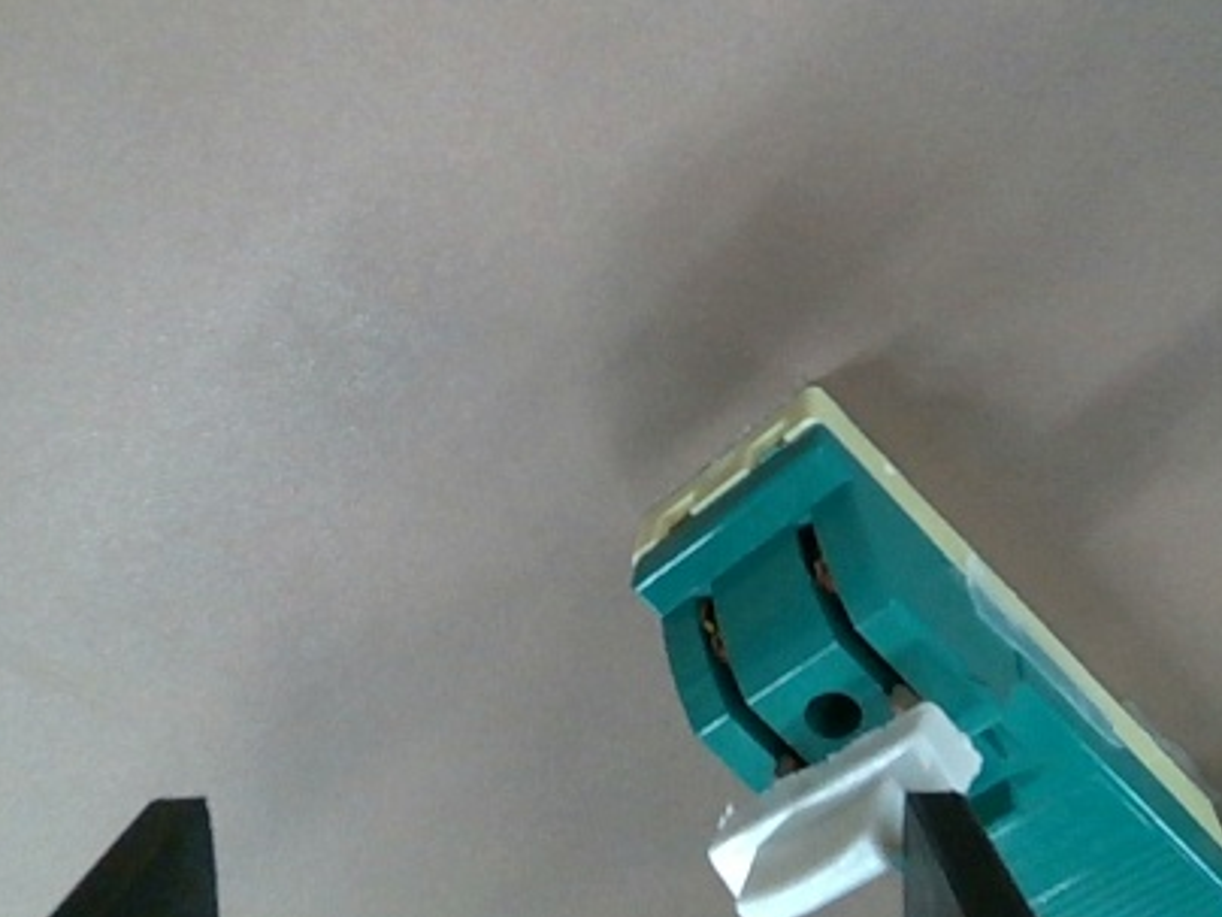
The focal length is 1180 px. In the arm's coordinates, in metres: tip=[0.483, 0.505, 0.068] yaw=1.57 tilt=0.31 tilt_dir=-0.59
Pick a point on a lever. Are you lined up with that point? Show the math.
Lever: at (827, 839)
Where the gripper would land: (639, 566)
Offset right in the picture ≈ 0.038 m
Offset up in the picture ≈ -0.001 m
Picture right, in the arm's axes = (cos(yaw), sin(yaw)) = (cos(1.57), sin(1.57)) = (0.001, 1.000)
Picture up, in the arm's axes = (-sin(yaw), cos(yaw)) = (-1.000, 0.001)
Move = offset right × picture right + offset up × picture up = 0.038 × (0.001, 1.000) + (-0.001) × (-1.000, 0.001) = (0.001, 0.038) m
Goal = tip + move = (0.483, 0.505) + (0.001, 0.038) = (0.484, 0.543) m
Length of the move = √(0.001² + 0.038²) = 0.038 m
Lined up (within 0.02 m)? 0.038 ≥ 0.02, so no
